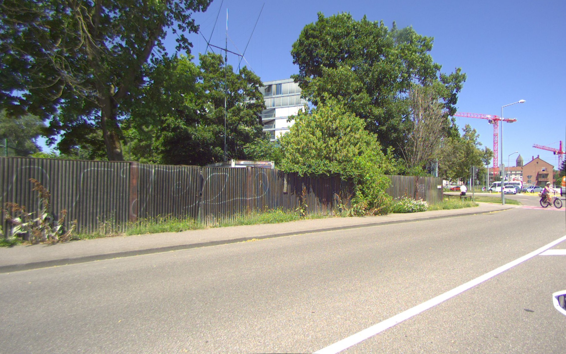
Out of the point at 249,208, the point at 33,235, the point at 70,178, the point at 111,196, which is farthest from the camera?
the point at 249,208

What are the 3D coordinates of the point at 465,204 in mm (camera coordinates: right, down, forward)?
(12703, 1737, 20426)

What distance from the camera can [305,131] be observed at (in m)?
16.2

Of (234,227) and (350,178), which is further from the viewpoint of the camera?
(350,178)

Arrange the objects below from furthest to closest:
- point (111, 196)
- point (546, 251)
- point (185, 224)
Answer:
point (185, 224) > point (111, 196) > point (546, 251)

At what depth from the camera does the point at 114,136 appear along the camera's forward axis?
1631 centimetres

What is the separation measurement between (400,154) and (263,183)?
14777mm

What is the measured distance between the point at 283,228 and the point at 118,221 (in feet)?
16.0

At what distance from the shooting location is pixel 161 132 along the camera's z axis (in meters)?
27.0

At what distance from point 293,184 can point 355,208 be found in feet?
11.2

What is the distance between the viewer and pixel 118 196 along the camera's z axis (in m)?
8.50

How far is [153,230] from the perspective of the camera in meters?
8.62

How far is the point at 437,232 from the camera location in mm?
9202

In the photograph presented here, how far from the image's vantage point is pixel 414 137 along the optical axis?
19886 millimetres

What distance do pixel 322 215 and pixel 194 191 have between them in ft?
18.9

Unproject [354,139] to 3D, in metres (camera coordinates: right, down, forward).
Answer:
(4.13, -2.31, 17.35)

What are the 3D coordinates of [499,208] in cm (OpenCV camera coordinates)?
(1407, 183, 1907)

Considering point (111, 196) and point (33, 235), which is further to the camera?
point (111, 196)

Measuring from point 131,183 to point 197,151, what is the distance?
66.0ft

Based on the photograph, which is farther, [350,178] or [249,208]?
[350,178]

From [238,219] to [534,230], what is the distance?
32.8 ft

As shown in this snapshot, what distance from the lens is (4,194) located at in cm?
704

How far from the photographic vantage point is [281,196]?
12084mm
